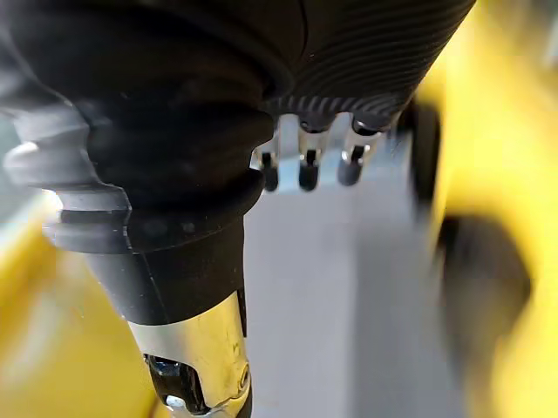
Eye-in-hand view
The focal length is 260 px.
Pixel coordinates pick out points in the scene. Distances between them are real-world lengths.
- Give an estimate of the distance between the spot at (x=367, y=73) and the spot at (x=91, y=264).
- Around 9.6 cm
- Give an estimate of the distance between the spot at (x=552, y=401) and the spot at (x=64, y=193).
- Around 28.5 cm
- Give an estimate of the distance between the spot at (x=232, y=374) and the spot at (x=162, y=274).
- Around 5.3 cm
- What's the depth to the spot at (x=250, y=83)?
- Around 6.1 cm
- Looking from the camera, how much further away is the spot at (x=232, y=374) than the spot at (x=91, y=264)?
- Around 2.8 cm
- What depth would a depth sensor at the camera report for the spot at (x=64, y=193)?
- Around 6.1 cm
